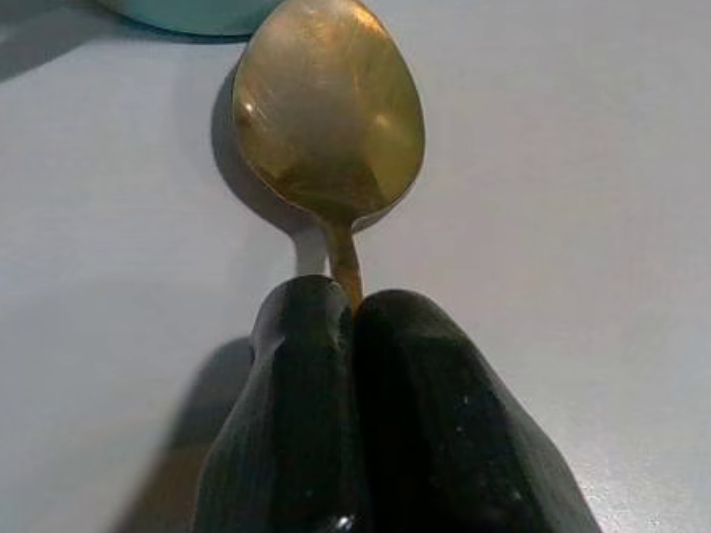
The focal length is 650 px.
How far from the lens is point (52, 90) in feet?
0.438

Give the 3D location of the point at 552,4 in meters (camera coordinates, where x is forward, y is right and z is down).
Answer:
(0.171, 0.051, -0.068)

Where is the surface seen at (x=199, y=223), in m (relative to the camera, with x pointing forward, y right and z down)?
(0.123, -0.030, -0.008)

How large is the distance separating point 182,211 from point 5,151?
3.9 centimetres

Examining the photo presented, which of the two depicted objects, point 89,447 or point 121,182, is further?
point 121,182

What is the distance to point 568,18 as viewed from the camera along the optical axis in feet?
0.557

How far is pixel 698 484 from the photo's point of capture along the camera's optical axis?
0.112m

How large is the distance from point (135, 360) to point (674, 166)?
4.78 inches

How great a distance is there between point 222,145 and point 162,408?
0.056 metres

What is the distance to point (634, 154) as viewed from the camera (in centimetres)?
14.9

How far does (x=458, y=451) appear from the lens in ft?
0.207

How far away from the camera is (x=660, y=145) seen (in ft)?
0.499

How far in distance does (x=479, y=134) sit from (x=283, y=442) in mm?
100

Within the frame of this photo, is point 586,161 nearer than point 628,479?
No

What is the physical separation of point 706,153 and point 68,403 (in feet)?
0.472

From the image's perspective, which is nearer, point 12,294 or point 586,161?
point 12,294

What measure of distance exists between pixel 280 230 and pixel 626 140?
0.082 meters

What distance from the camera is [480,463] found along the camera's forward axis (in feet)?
0.202

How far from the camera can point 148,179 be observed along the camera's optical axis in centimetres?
12.6

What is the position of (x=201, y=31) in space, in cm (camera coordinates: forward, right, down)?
(14.4, -3.5, -5.3)

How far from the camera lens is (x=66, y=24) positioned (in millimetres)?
143
